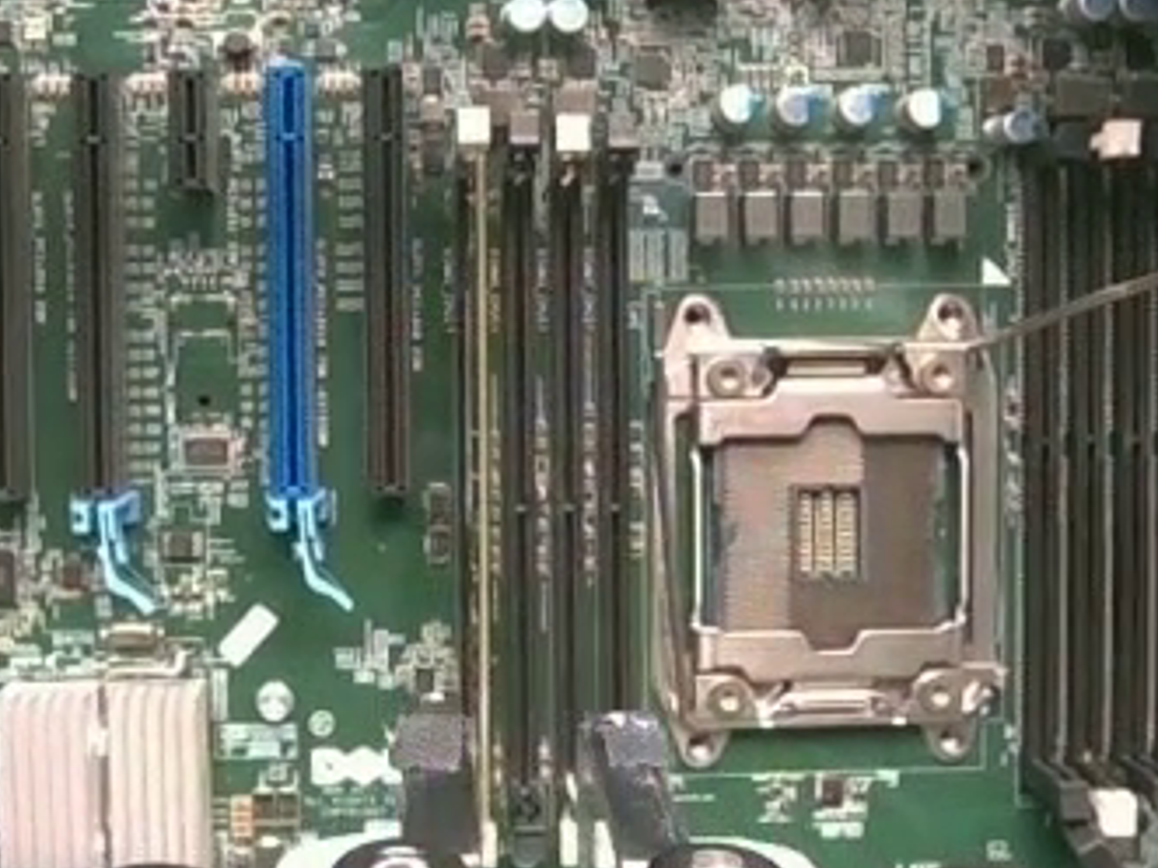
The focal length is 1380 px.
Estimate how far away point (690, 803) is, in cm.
30.4
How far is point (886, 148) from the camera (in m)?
0.304
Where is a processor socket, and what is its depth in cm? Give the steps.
Location: (820, 477)
Edges: (822, 339), (826, 724)
Size in the image = √((826 - 822)² + (724 - 339)²) = 385 px
True size ≈ 8.4 cm
Distance = focal length × true size / size in the image = 1380 × 8.4 / 385 = 30.1 cm
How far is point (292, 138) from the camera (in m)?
0.292
